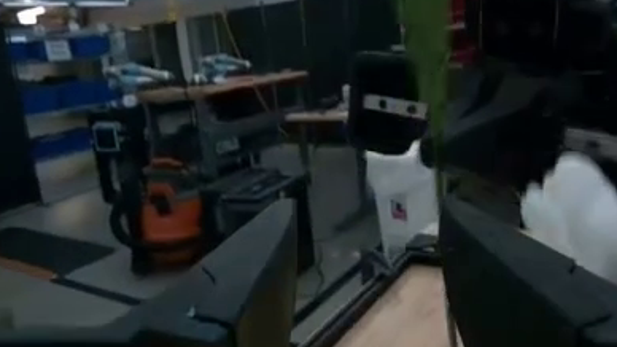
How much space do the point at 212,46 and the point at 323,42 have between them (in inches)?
55.25

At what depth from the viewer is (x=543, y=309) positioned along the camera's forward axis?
0.217ft

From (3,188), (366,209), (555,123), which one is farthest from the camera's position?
(3,188)

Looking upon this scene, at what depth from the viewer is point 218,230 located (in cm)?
267.6

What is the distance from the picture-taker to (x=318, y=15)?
432.4 cm

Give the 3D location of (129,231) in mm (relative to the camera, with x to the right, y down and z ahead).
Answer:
(-1039, 333, 3081)

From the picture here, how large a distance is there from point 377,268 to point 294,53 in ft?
12.678

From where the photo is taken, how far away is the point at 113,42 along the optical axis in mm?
5044

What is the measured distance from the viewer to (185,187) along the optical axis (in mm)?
3045

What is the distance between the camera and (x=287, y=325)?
0.301 ft

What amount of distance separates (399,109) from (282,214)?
22.5 centimetres

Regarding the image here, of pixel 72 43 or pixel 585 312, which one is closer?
pixel 585 312

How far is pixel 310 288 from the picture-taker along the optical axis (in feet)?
8.533

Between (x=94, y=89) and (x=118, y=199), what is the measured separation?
2133 mm

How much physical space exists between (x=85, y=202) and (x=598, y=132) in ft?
15.952

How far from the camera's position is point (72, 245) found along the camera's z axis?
3.588 metres

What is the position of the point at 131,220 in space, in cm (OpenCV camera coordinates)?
(-103.2, 26.9, 308.3)

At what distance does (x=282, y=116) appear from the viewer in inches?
155.16

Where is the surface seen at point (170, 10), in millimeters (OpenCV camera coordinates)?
(-1395, -1662, 5191)

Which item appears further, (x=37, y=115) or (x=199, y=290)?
(x=37, y=115)

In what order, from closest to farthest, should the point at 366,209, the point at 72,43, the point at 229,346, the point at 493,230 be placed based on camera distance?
the point at 229,346 → the point at 493,230 → the point at 366,209 → the point at 72,43

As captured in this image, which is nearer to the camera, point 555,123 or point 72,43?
point 555,123

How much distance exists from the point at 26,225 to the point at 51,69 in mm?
1533
